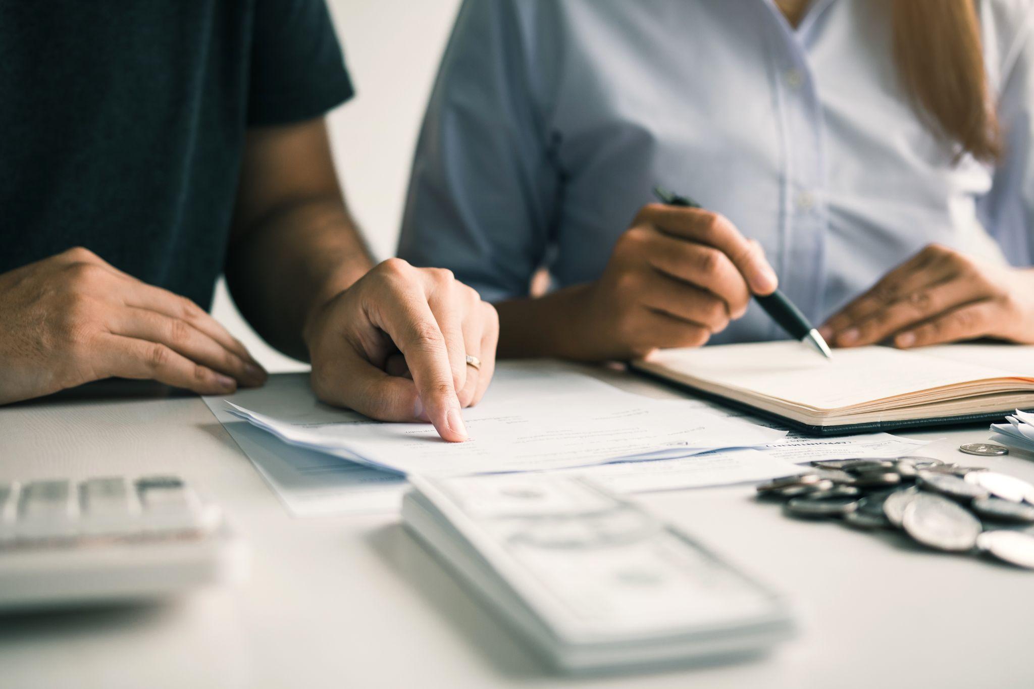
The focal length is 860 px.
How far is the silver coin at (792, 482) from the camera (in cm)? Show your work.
Edges: (757, 487), (820, 478)
Actual size ≈ 3.5 cm
Size in pixels = √((820 − 757)² + (487 − 478)²) = 64 px
Distance = focal length × actual size ÷ size in pixels = 860 × 3.5 ÷ 64 = 47.0 cm
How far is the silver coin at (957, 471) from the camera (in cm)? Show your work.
Edges: (918, 468), (988, 469)
Actual size ≈ 3.9 cm
Size in pixels = √((988 − 918)² + (469 − 468)²) = 70 px
Distance = focal length × actual size ÷ size in pixels = 860 × 3.9 ÷ 70 = 47.9 cm
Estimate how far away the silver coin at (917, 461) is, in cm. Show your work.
Edges: (897, 459), (943, 461)
Actual size ≈ 2.7 cm
Size in pixels = √((943 − 897)² + (461 − 459)²) = 46 px
Distance = focal length × actual size ÷ size in pixels = 860 × 2.7 ÷ 46 = 50.5 cm
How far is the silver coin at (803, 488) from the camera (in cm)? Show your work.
Edges: (776, 494), (833, 485)
Actual size ≈ 3.1 cm
Size in pixels = √((833 − 776)² + (494 − 485)²) = 58 px
Distance = focal length × actual size ÷ size in pixels = 860 × 3.1 ÷ 58 = 46.0 cm
